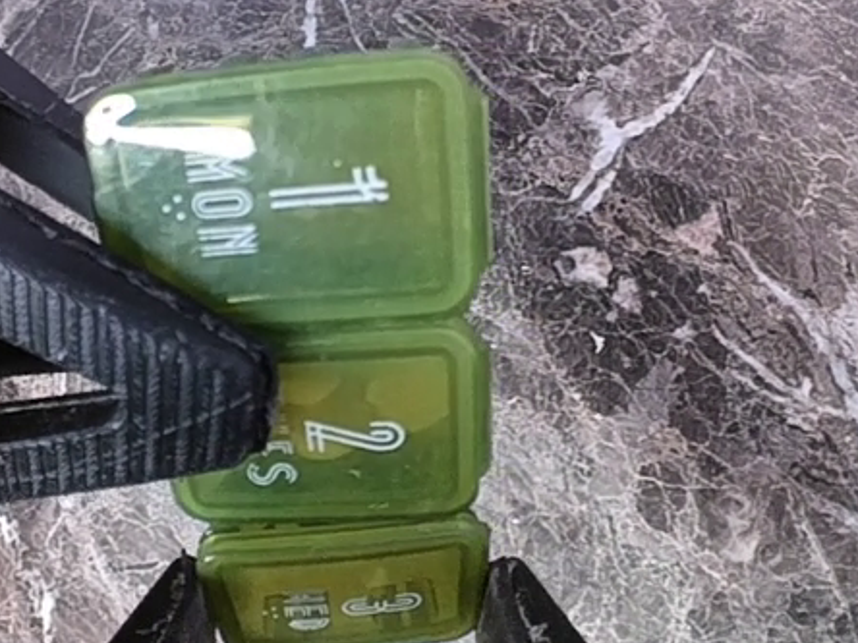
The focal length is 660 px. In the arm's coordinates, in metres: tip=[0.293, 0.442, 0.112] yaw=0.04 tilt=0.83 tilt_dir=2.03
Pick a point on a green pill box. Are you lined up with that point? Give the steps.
Green pill box: pixel (298, 591)
Where the gripper would land, going straight down: (349, 592)
Offset right in the image ~ -0.003 m
Offset up in the image ~ 0.002 m
Image right, in the arm's axes = (cos(yaw), sin(yaw)) = (cos(0.04), sin(0.04)) = (0.999, 0.040)
Image up, in the arm's axes = (-sin(yaw), cos(yaw)) = (-0.040, 0.999)
Move = offset right * image right + offset up * image up = -0.003 * (0.999, 0.040) + 0.002 * (-0.040, 0.999) = (-0.003, 0.002) m
Target = tip + move = (0.293, 0.442) + (-0.003, 0.002) = (0.290, 0.444) m
Length of the move = sqrt((-0.003)**2 + 0.002**2) = 0.004 m
Lined up (within 0.02 m)? 0.004 < 0.02, so yes
